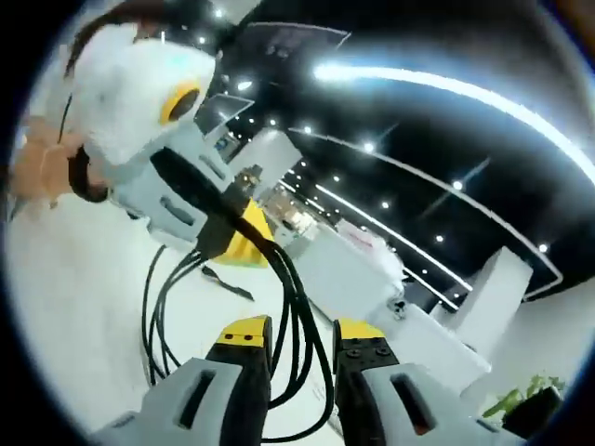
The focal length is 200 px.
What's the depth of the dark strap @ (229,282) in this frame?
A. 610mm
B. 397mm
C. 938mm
B
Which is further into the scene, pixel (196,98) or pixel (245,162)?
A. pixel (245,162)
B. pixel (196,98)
A
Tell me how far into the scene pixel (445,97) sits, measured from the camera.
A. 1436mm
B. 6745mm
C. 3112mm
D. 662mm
A
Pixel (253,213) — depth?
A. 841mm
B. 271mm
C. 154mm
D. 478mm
C
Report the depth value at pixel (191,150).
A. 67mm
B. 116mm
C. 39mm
B
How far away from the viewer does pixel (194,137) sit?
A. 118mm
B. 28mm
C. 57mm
A
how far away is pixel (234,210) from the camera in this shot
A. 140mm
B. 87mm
A
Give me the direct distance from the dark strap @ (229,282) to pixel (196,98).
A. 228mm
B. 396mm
B
